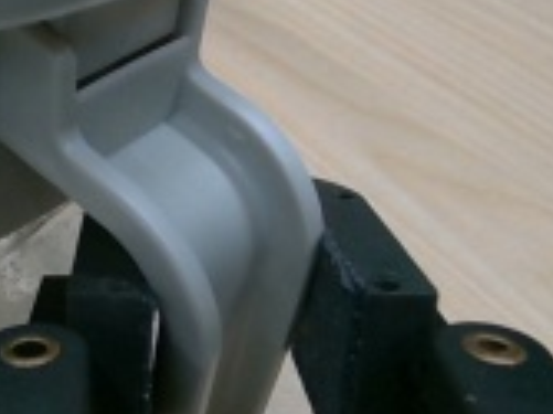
Input: Please estimate how far the spot at (x=64, y=107) lies from the spot at (x=379, y=412). I need it in centimeters. Digits only.
Output: 4.7
Input: Give the depth of the spot at (x=369, y=259) relative to the camera. I need it in centimeters. Digits only.
Output: 8.4
Input: Is the spot at (x=379, y=84) more than 43 cm from where the picture was taken? True or false?
Output: false
Input: Along the viewing direction, how far away is the spot at (x=140, y=322)? I need it in centimeters. Digits only.
Output: 7.4
